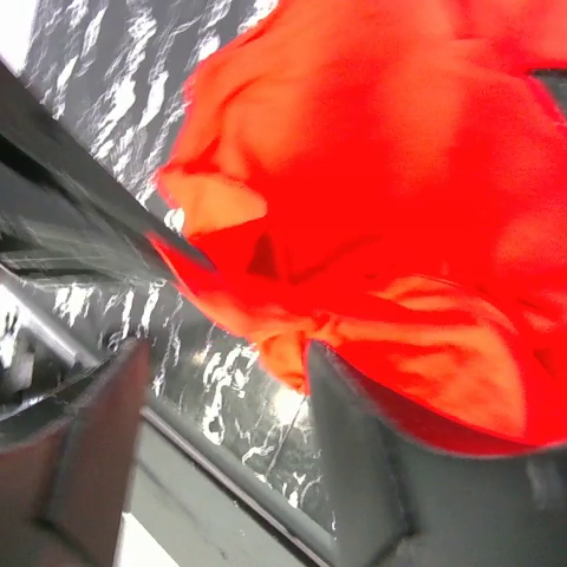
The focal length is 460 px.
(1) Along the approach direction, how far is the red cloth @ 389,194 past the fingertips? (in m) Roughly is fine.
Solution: 0.21 m
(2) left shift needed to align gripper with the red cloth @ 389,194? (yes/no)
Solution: no
